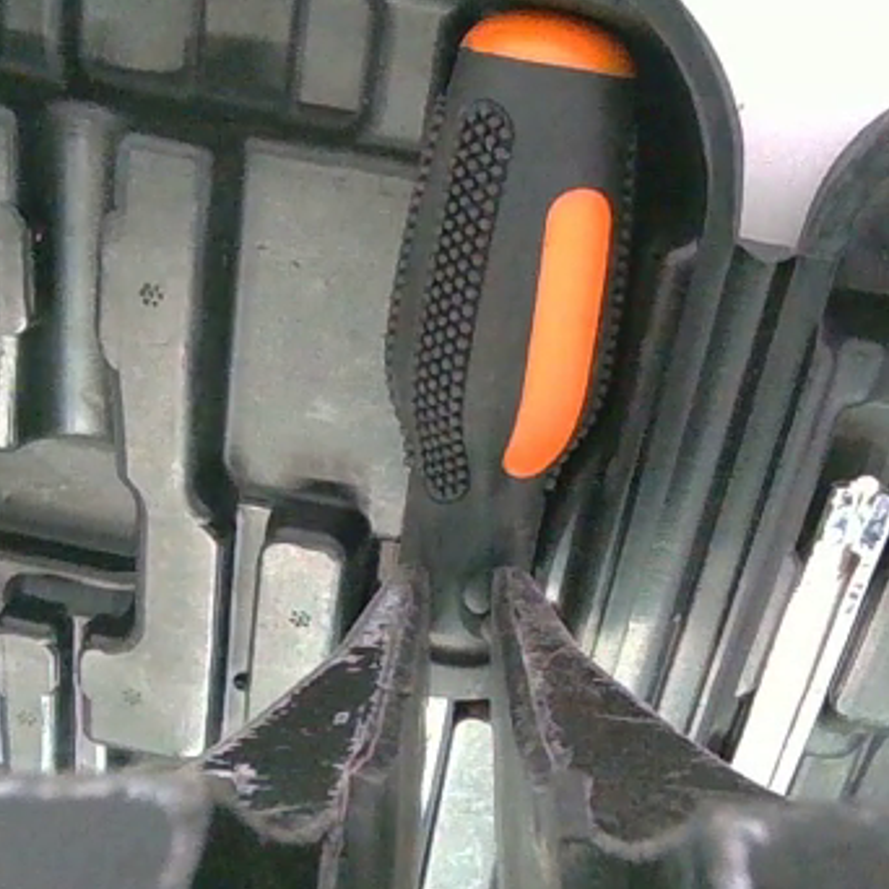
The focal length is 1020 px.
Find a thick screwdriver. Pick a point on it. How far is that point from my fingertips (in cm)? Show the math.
Where the fingertips would meet: pixel (458, 582), depth ≈ 14.9 cm
Thick screwdriver: pixel (515, 287), depth ≈ 13.1 cm
Forward = object depth − fingertip depth = 13.1 − 14.9 = -1.8 cm
Right of the fingertips ≈ 0.8 cm
Down from the fingertips ≈ -4.0 cm
Total distance = √(forward² + right² + down²) = √((-1.8)² + 0.8² + (-4.0)²) = 4.5 cm
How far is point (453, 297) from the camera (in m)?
0.133
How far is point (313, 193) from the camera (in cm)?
15.5
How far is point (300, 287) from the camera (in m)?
0.160
